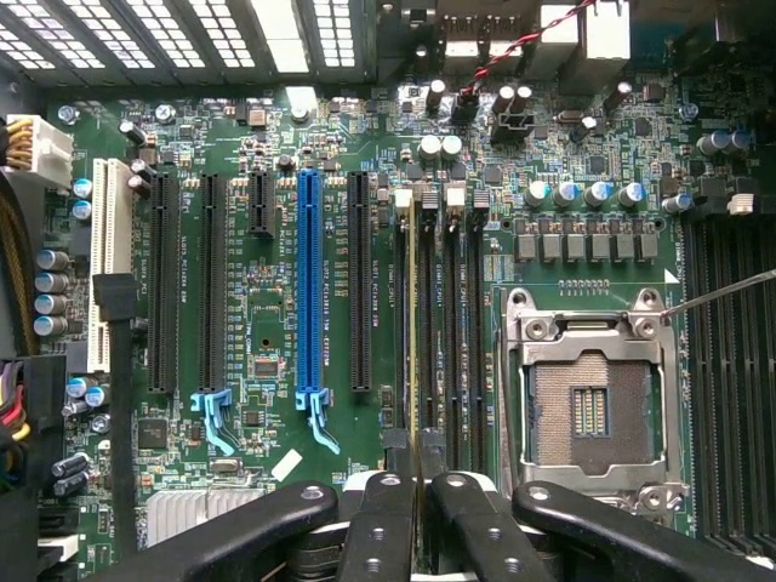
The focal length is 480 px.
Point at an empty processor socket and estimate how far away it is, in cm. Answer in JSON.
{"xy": [591, 405], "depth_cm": 20.0}
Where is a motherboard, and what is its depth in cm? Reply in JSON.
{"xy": [255, 303], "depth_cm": 20.5}
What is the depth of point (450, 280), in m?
0.206
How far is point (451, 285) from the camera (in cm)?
20.5
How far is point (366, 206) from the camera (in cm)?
20.3
